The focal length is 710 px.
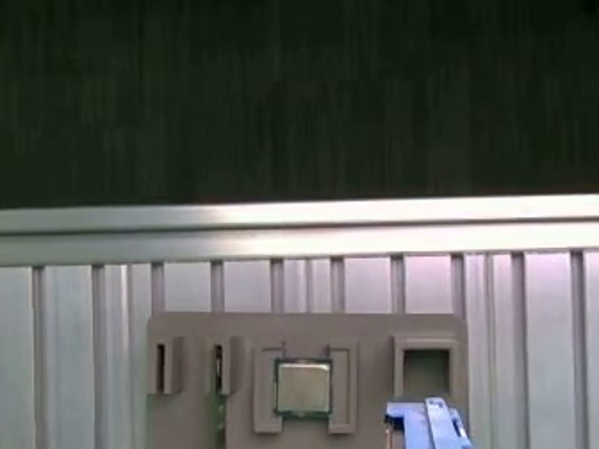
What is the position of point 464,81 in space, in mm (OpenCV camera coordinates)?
(307, -266, 1295)

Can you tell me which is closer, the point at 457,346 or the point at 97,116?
the point at 457,346

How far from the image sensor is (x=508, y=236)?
45.6cm

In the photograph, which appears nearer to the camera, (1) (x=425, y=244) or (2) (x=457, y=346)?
(2) (x=457, y=346)

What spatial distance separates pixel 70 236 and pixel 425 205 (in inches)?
9.32

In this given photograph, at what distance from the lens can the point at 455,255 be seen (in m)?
0.461

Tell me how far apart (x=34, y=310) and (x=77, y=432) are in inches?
3.36

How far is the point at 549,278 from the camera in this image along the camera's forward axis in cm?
45.0

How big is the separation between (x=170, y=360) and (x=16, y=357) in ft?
0.376

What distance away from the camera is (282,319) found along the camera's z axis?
0.460 m

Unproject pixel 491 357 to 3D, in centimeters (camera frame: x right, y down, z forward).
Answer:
(12.6, 8.8, 45.1)

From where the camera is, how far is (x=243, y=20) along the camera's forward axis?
4.439 feet

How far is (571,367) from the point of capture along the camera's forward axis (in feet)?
1.456

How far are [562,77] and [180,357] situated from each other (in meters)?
1.051

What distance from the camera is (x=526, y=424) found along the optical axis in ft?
1.460

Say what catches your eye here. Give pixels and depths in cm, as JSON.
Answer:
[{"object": "processor chip", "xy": [303, 387], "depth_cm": 44.4}]

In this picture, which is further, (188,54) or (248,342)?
(188,54)

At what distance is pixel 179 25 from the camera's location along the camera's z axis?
1367mm
